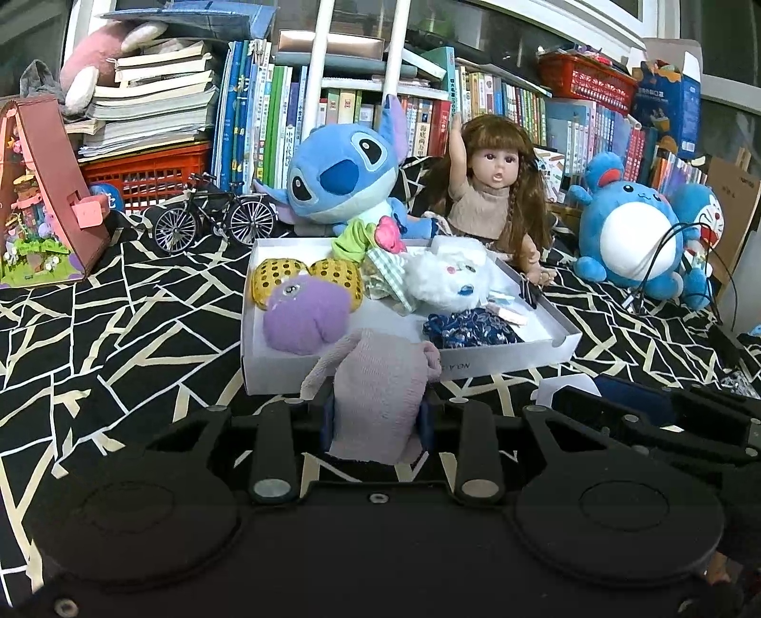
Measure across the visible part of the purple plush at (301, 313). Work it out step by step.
Physical size ≈ 7.4 cm
Edges: (265, 306), (348, 324)
Apparent size = √((348 - 265)² + (324 - 306)²) = 85 px
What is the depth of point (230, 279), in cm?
38.2
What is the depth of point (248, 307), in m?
0.295
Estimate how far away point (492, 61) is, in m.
0.521
